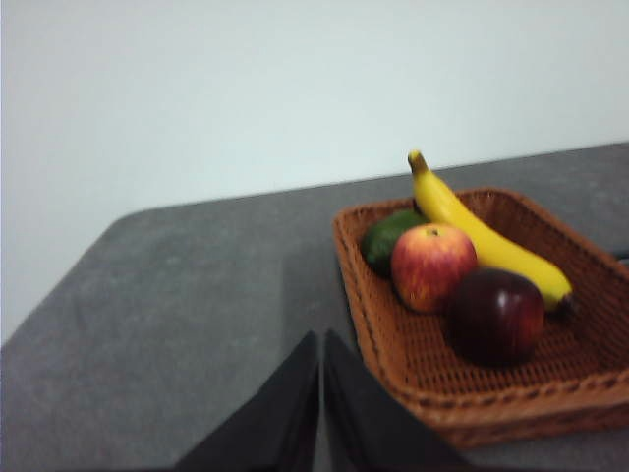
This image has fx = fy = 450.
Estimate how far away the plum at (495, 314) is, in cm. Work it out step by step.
Physical size: about 6.5 cm
Opposite edges: (480, 364), (508, 272)
Size in pixels = sqrt((508 - 480)^2 + (364 - 272)^2) = 96 px
Distance = focal length * physical size / size in pixels = 450 * 6.5 / 96 = 30.5 cm
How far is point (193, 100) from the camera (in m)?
0.671
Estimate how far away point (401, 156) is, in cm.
74.7
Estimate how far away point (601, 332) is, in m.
0.309
